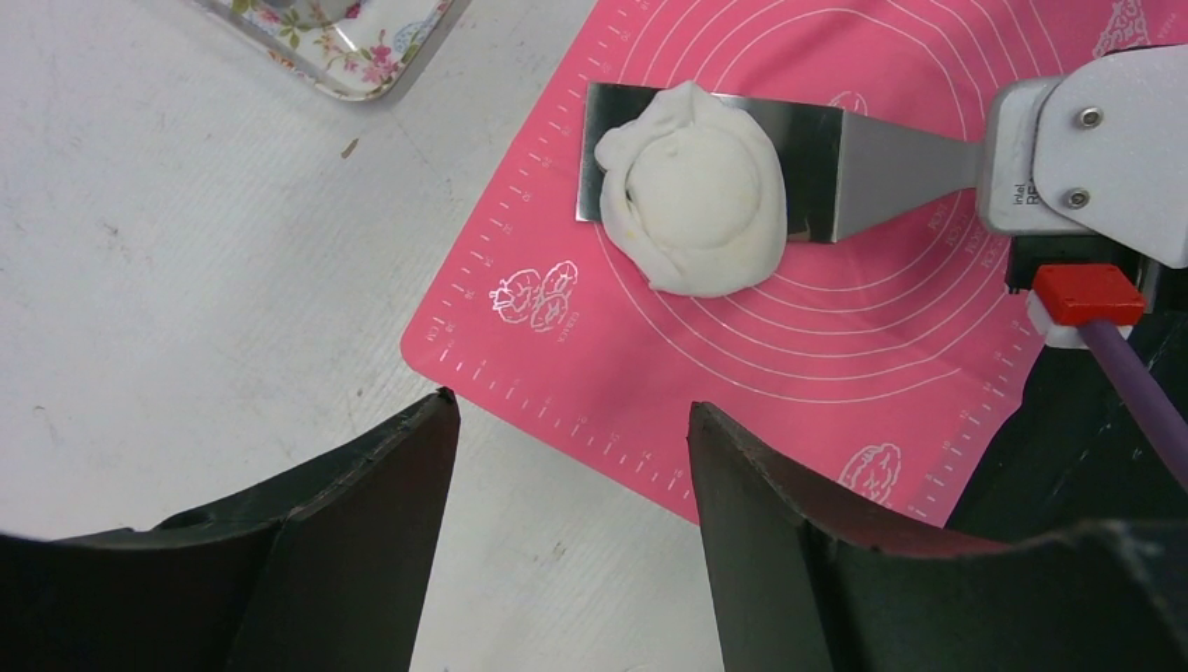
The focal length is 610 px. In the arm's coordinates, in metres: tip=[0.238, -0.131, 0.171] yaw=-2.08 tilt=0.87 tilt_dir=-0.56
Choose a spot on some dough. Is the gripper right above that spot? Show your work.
Dough: pixel (695, 213)
Going straight down, the gripper lands at: (563, 370)
Offset right in the image: about 0.061 m
Offset up in the image: about 0.077 m
Image right, in the arm's axes = (cos(yaw), sin(yaw)) = (cos(-2.08), sin(-2.08)) = (-0.487, -0.873)
Image up, in the arm's axes = (-sin(yaw), cos(yaw)) = (0.873, -0.487)
Move = offset right * image right + offset up * image up = 0.061 * (-0.487, -0.873) + 0.077 * (0.873, -0.487) = (0.038, -0.091) m
Goal = tip + move = (0.238, -0.131) + (0.038, -0.091) = (0.276, -0.222) m
Distance to move = sqrt(0.038^2 + (-0.091)^2) = 0.099 m
Lined up (within 0.02 m)? 0.099 >= 0.02, so no
